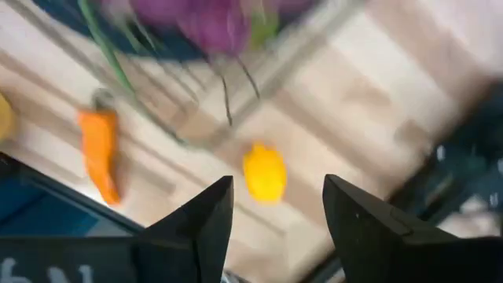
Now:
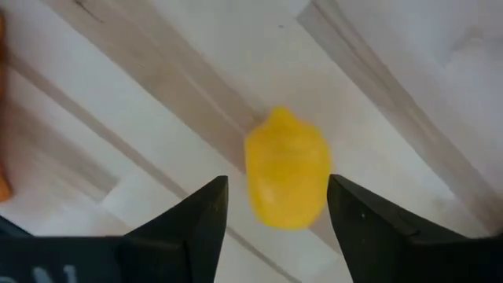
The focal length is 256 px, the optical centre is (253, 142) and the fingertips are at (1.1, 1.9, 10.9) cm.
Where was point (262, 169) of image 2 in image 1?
[252, 172]
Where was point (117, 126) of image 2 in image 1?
[174, 159]
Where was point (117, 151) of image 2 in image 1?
[174, 171]
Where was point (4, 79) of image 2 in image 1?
[117, 142]
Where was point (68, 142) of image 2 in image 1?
[149, 169]
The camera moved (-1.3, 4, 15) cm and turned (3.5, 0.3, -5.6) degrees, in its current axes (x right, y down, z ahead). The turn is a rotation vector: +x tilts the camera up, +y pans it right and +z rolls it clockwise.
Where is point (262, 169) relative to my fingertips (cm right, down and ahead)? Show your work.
Match in image 1: (252, 172)
Lens distortion: small, but the shift is too small to rely on once the turn is undone
Depth: about 14.3 cm
Right of the camera = (x - centre x) * depth / focal length = (262 - 253) * 14.3 / 256 = 0.5 cm
Down from the camera = (y - centre y) * depth / focal length = (169 - 142) * 14.3 / 256 = 1.5 cm
From the fingertips = (right, down, depth) - fingertips = (0.5, 1.5, 14.3) - (1.1, 1.9, 10.9) = (-0.6, -0.4, 3.4) cm
Is that point where the fingertips would close? no
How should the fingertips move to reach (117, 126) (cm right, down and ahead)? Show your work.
Match in image 1: (174, 159)
Lens distortion: small
Without the rotation = (174, 159) rotated by (-3.5, -0.3, 5.6) degrees = (170, 167)
Parallax in x = 170 - 117 = 53 px
Pixels from centre = 170 - 253 = -83 px
Depth = (focal length * move right - pixels from centre * move ahead) / parallax = (256 * (-1.3) - (-83) * 15) / 53 = (-332.8 - (-1245)) / 53 = 912.2 / 53 = 17.2 cm
Right of the camera = (x - centre x) * depth / focal length = (117 - 253) * 17.2 / 256 = -9.1 cm
Down from the camera = (y - centre y) * depth / focal length = (126 - 142) * 17.2 / 256 = -1.1 cm
From the fingertips = (right, down, depth) - fingertips = (-9.1, -1.1, 17.2) - (1.1, 1.9, 10.9) = (-10.2, -3.0, 6.3) cm
Is that point where the fingertips would close? no
